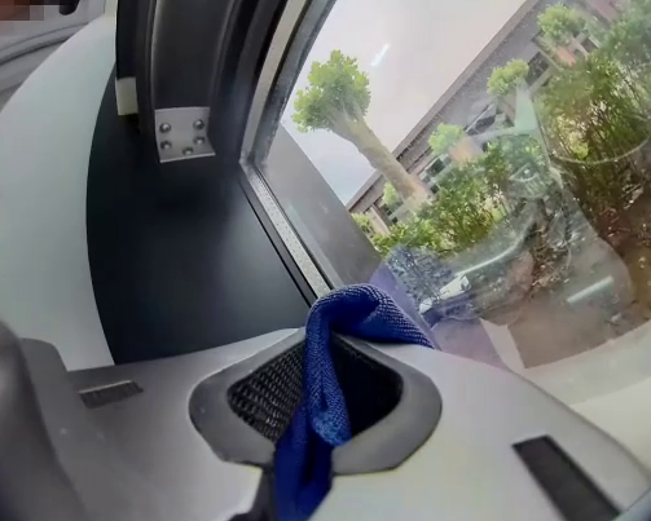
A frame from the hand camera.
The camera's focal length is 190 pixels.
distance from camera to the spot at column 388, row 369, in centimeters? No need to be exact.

7 cm

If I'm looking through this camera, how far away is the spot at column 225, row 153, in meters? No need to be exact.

0.14 m

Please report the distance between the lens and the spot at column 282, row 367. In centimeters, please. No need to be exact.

8 cm

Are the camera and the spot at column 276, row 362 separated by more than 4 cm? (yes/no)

yes

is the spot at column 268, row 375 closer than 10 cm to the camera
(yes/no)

yes

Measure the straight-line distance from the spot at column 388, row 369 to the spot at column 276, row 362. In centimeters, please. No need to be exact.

5 cm

